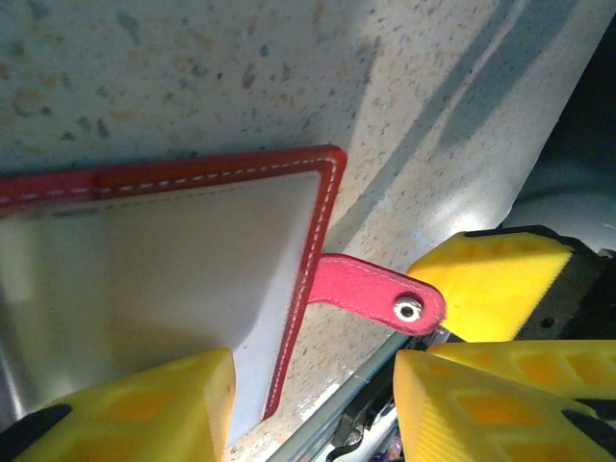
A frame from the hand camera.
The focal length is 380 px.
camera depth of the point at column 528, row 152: 0.38 m
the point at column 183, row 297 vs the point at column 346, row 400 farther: the point at column 346, row 400
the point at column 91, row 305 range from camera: 0.06 m
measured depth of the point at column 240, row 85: 0.07 m
